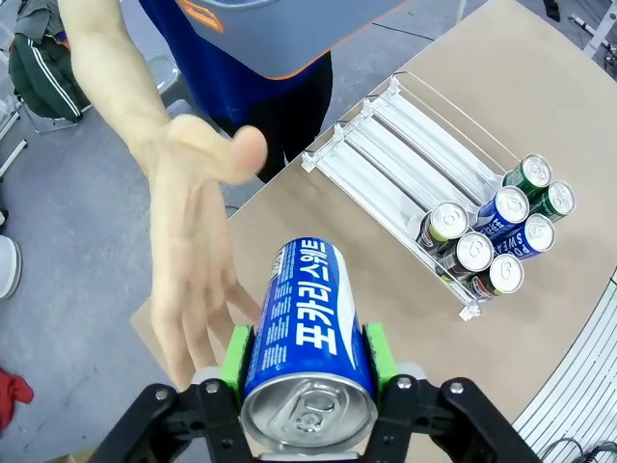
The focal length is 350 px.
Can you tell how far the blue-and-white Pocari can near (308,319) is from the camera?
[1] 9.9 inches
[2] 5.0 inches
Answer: [2]
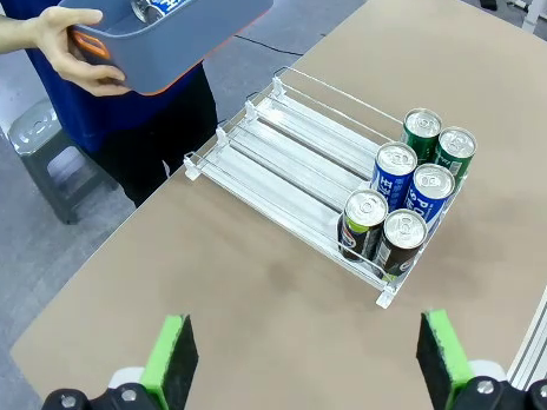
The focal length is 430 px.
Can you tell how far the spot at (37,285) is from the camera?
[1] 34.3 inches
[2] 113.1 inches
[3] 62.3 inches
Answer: [3]
